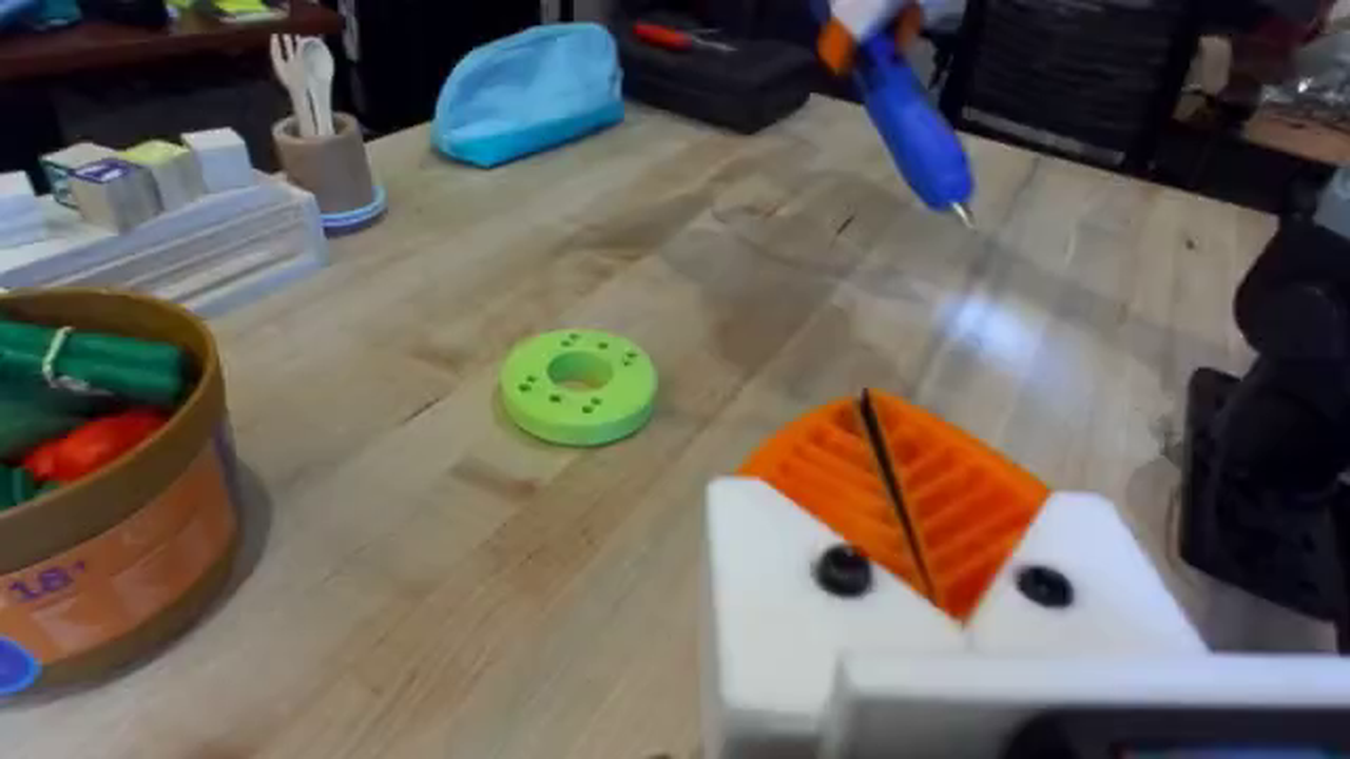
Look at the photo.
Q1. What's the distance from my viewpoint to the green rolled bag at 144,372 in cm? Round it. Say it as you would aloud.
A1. Thirty centimetres

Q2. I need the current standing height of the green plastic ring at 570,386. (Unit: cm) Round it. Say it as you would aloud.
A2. Two centimetres

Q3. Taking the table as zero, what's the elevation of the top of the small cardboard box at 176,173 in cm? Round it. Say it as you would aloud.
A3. Eight centimetres

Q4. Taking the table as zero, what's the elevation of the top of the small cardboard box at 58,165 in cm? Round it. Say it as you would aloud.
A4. Eight centimetres

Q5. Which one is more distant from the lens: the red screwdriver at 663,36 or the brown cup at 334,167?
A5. The red screwdriver

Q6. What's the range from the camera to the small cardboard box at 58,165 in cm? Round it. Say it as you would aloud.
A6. Forty-four centimetres

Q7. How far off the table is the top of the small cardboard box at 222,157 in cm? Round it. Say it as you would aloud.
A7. Eight centimetres

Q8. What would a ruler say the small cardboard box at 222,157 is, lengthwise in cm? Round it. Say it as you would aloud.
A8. Four centimetres

